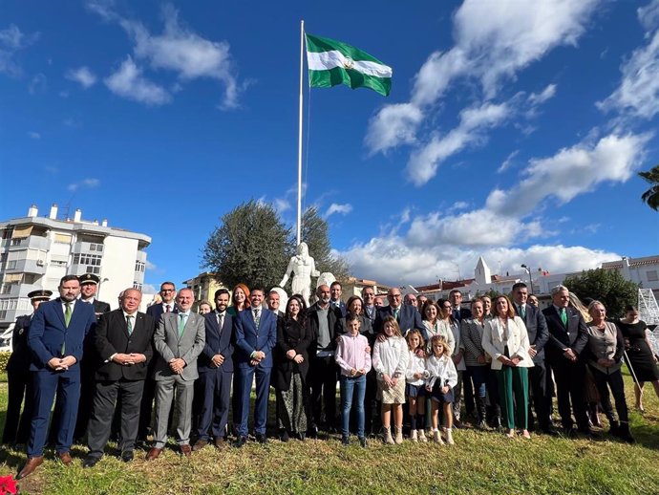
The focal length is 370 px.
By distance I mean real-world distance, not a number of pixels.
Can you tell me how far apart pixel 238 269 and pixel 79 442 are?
19864 mm

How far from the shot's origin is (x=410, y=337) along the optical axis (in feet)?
17.9

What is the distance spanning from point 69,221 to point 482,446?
52042 mm

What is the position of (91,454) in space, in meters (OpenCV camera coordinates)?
(-2.59, 2.25, 4.05)

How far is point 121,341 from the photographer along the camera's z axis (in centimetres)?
436

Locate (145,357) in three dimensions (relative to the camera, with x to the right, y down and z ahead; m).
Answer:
(-2.19, 1.32, 4.44)

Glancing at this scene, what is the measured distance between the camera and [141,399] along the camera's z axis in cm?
486

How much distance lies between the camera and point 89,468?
12.8ft

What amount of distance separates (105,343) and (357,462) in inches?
124

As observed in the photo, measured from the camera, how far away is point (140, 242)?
46.4m

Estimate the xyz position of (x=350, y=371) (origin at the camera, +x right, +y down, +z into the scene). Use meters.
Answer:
(0.27, 1.65, 4.97)

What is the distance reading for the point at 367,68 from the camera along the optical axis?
13.6 meters

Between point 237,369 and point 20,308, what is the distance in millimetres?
44487

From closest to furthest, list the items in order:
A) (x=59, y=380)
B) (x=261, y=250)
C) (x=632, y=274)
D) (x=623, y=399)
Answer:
(x=59, y=380)
(x=623, y=399)
(x=261, y=250)
(x=632, y=274)

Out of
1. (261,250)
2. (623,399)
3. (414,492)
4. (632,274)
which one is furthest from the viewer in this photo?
(632,274)

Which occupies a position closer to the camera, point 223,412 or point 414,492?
point 414,492

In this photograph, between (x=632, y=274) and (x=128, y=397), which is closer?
(x=128, y=397)

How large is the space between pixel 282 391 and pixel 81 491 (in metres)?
2.36

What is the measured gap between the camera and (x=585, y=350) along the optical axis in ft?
18.4

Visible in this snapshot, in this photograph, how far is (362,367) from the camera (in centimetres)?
507

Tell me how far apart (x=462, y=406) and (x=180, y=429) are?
4.95 m

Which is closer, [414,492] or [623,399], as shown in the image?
[414,492]

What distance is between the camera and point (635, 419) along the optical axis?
20.2ft
